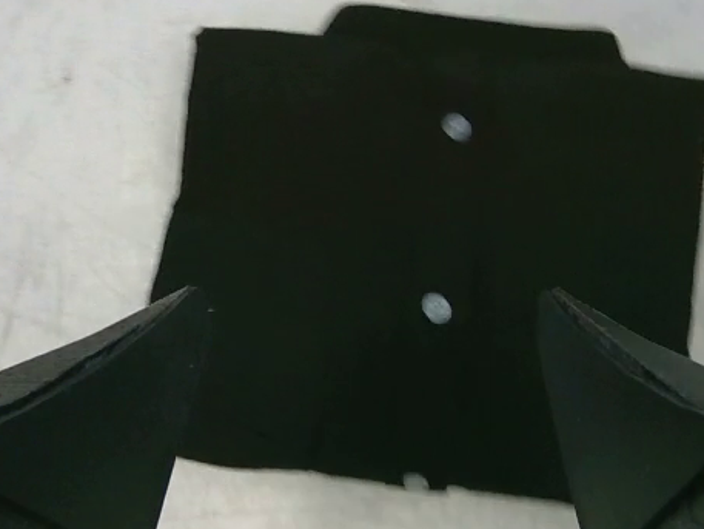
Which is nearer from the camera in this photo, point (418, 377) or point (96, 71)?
point (418, 377)

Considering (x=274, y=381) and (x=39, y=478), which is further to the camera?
(x=274, y=381)

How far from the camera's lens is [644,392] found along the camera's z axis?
0.09 m

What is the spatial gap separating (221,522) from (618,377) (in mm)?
270

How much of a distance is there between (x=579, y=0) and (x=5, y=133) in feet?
1.05

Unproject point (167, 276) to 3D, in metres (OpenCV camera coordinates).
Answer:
(-0.091, 0.006, 0.308)

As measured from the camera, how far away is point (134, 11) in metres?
0.33

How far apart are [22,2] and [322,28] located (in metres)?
0.17

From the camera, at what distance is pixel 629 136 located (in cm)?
29.2

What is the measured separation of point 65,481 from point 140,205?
254 millimetres

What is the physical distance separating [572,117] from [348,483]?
8.52 inches

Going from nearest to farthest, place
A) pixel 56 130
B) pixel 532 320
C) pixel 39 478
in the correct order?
pixel 39 478 < pixel 532 320 < pixel 56 130

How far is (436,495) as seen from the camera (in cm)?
30.9

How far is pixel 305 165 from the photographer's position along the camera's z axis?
0.995 feet

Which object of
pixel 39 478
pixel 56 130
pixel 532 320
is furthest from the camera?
pixel 56 130

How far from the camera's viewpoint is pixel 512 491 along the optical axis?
29.0 cm

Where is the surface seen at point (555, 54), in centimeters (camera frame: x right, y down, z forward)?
(10.7, -11.0, 30.5)

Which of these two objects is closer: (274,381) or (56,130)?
(274,381)

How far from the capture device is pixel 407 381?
0.29 metres

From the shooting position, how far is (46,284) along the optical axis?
329 millimetres

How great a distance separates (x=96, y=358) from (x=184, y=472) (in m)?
0.24

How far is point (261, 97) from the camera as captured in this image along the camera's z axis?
0.31 m

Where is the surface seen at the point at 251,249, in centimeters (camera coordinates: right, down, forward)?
(-4.9, -0.8, 30.3)
